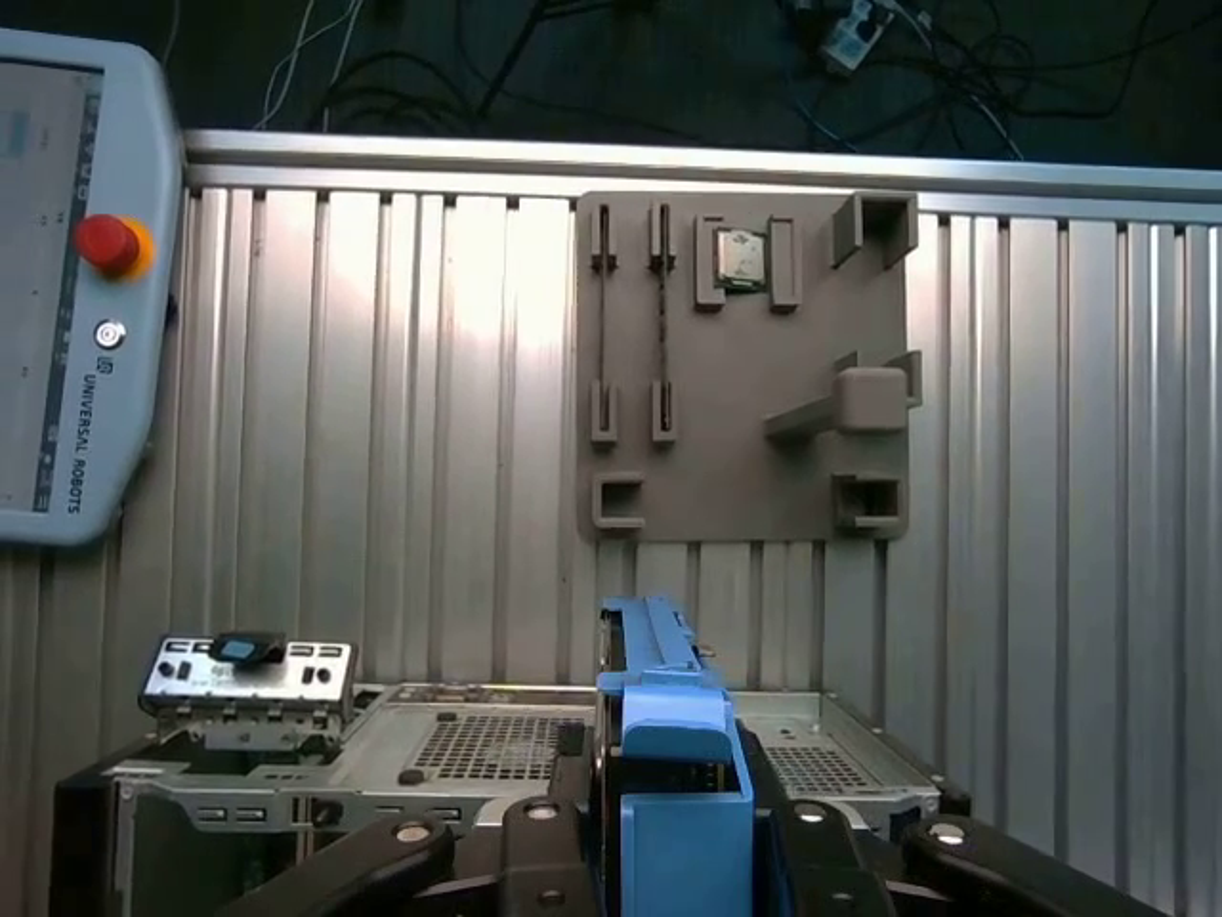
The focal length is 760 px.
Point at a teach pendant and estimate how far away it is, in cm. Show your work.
Pixel: (56, 289)
Edge pixels: (91, 39), (91, 539)
Span in pixels = 539 − 39 = 500 px
Actual span ≈ 29.1 cm
Distance from the camera = focal length × actual span / span in pixels = 760 × 29.1 / 500 = 44.2 cm
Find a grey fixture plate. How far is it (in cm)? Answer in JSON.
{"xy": [745, 362], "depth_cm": 46.9}
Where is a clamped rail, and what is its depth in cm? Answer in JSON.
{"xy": [663, 755], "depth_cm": 11.4}
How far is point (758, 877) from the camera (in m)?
0.112
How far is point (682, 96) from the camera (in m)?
1.315
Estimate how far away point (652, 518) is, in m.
0.464
